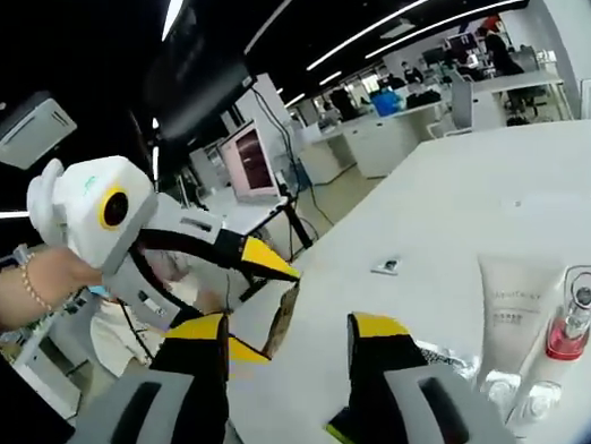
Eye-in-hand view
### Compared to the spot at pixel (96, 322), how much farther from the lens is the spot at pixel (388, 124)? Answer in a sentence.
My estimate is 1737 mm.

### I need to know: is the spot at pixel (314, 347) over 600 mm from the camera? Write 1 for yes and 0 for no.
0

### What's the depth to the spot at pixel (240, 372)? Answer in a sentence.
The spot at pixel (240, 372) sits about 348 mm away.

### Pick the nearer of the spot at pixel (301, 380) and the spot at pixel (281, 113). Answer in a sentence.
The spot at pixel (301, 380) is closest.

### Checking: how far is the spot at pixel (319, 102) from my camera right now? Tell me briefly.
4741 mm from the camera.

